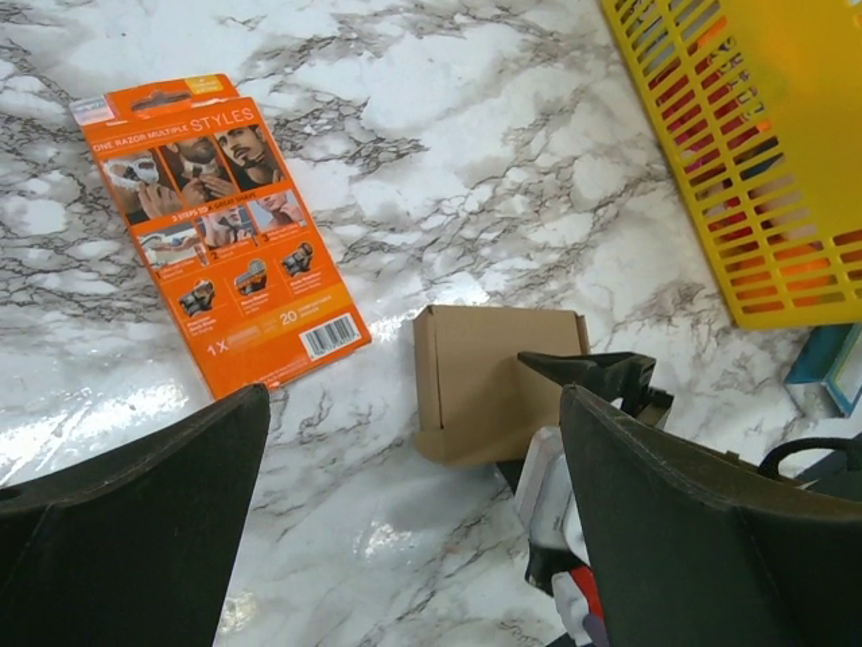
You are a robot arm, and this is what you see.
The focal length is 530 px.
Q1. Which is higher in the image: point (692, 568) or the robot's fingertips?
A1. The robot's fingertips

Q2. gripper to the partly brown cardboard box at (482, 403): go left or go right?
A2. Right

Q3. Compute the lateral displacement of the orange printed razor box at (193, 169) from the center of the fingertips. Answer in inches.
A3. Left by 5.4 inches

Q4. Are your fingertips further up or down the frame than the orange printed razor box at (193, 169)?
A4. Down

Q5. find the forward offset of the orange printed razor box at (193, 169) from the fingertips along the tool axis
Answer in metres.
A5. Approx. 0.190 metres

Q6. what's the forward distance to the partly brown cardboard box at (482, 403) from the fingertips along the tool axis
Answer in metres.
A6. Approx. 0.109 metres

